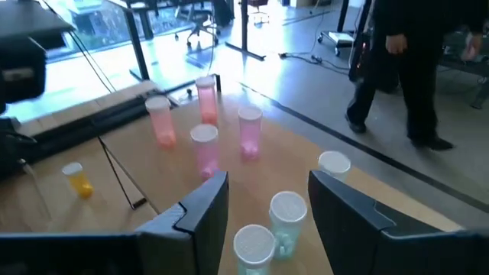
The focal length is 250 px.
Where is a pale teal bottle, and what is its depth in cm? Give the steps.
Position in the image: (287, 212)
Endpoints: (272, 225), (302, 225)
Apparent size = 302 − 272 = 30 px
Actual size ≈ 2.1 cm
Distance from the camera = focal length × actual size ÷ apparent size = 250 × 2.1 ÷ 30 = 17.5 cm
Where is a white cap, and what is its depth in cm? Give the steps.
Position in the image: (254, 244)
Endpoints: (234, 246), (274, 246)
Apparent size = 274 − 234 = 40 px
Actual size ≈ 2.5 cm
Distance from the camera = focal length × actual size ÷ apparent size = 250 × 2.5 ÷ 40 = 15.6 cm
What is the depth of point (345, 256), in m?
0.08
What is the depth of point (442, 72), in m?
2.72
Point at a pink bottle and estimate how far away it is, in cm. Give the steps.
Position in the image: (157, 103)
Endpoints: (155, 96), (172, 148)
Apparent size = √((172 − 155)² + (148 − 96)²) = 55 px
Actual size ≈ 6.8 cm
Distance from the camera = focal length × actual size ÷ apparent size = 250 × 6.8 ÷ 55 = 30.9 cm
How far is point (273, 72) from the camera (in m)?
2.80
